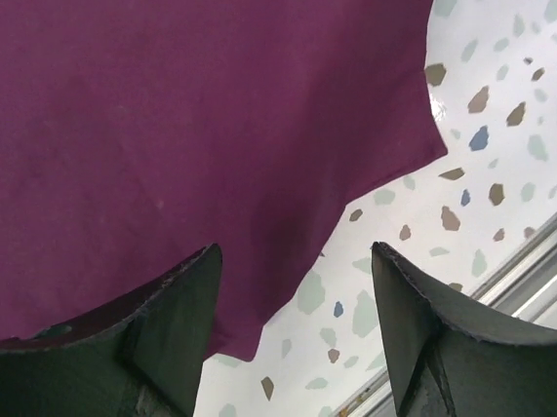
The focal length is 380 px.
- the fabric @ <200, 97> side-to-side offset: left: 4.6 centimeters
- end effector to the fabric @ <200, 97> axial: 6.9 centimeters
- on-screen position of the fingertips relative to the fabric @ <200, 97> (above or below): below
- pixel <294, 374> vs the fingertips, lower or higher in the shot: lower
